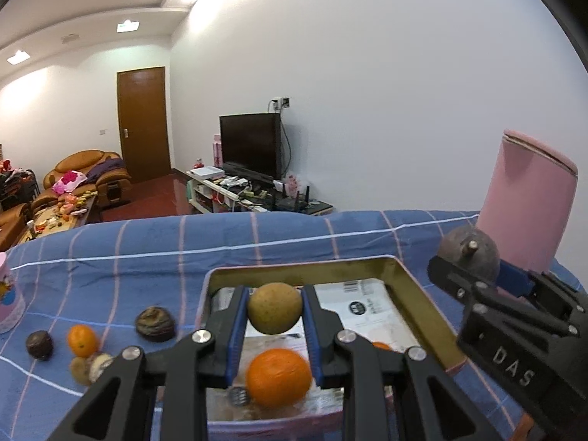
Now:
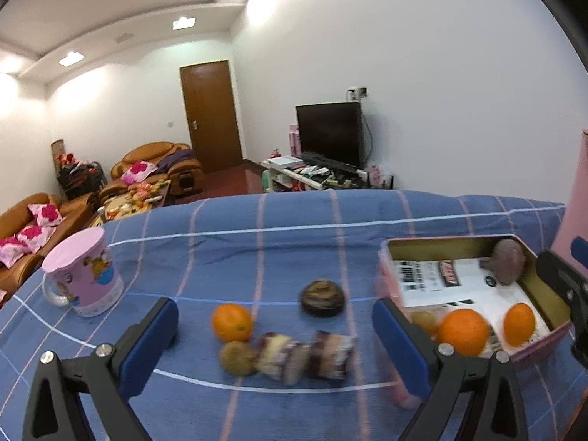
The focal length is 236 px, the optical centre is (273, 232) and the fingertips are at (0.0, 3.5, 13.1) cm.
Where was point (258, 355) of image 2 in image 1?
[88, 370]
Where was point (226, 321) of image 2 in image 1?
[74, 339]
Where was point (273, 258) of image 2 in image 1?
[127, 283]
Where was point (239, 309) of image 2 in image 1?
[86, 329]
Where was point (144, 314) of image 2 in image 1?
[32, 332]
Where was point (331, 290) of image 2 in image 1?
[157, 318]
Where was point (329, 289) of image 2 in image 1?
[156, 317]
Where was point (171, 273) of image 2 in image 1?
[56, 295]
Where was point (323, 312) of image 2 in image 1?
[151, 337]
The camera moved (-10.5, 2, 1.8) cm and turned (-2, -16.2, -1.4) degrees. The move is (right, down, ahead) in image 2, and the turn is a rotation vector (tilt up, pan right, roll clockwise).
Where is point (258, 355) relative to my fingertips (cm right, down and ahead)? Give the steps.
Same point in image 1: (88, 370)
Lens distortion: too large to triangulate
Estimated depth ≈ 15.0 cm
Right of the camera ≈ -1.1 cm
Down from the camera ≈ 8.7 cm
From the fingertips = (right, down, depth) − fingertips = (-1.1, 8.7, 15.0) − (0.0, 3.5, 13.1) = (-1.1, 5.2, 1.9) cm
Between the fingers? no
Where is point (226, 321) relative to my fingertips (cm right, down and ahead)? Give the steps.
Same point in image 1: (74, 339)
Lens distortion: too large to triangulate
Estimated depth ≈ 17.7 cm
Right of the camera ≈ -3.8 cm
Down from the camera ≈ 7.1 cm
From the fingertips = (right, down, depth) − fingertips = (-3.8, 7.1, 17.7) − (0.0, 3.5, 13.1) = (-3.8, 3.6, 4.6) cm
Between the fingers? no
